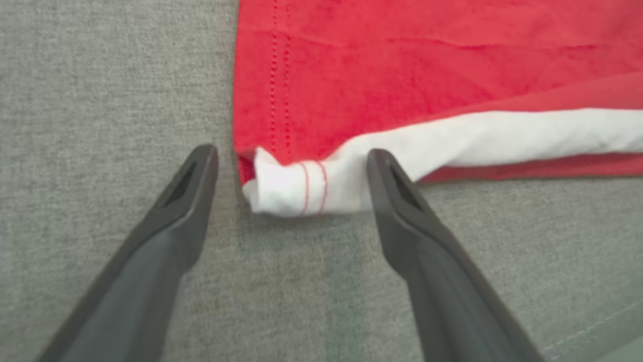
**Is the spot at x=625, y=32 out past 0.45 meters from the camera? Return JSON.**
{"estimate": false}

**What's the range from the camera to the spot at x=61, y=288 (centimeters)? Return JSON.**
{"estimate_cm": 8.2}

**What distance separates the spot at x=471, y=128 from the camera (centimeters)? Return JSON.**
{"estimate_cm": 12.5}

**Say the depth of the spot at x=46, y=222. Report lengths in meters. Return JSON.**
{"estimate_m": 0.083}

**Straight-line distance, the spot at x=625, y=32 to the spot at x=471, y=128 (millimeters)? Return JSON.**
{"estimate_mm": 133}

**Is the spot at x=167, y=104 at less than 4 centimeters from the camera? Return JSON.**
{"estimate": false}

